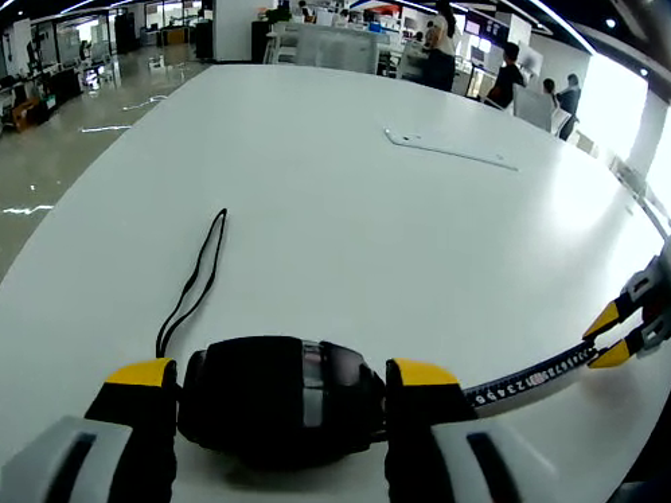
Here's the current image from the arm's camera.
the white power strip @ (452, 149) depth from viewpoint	0.466 meters
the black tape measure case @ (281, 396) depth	0.077 meters
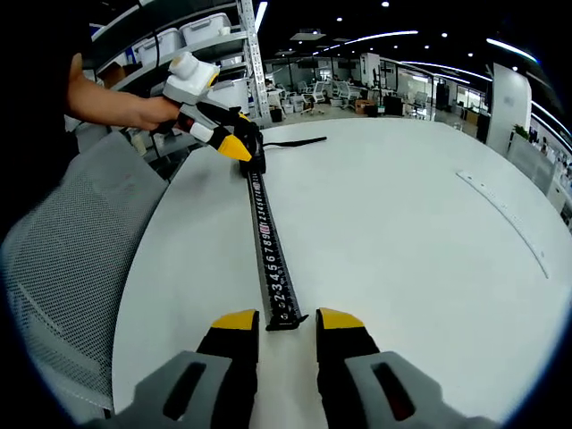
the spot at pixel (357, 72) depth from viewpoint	4.417 meters
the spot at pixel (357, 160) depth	0.326 meters
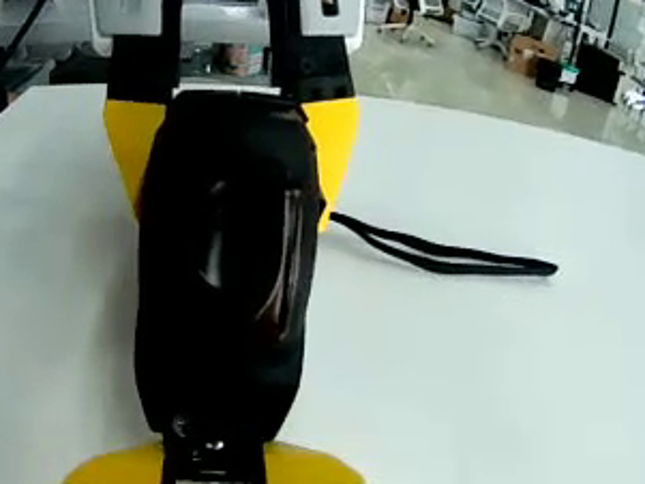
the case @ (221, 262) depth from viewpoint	0.103 meters
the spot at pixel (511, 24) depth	4.383 meters
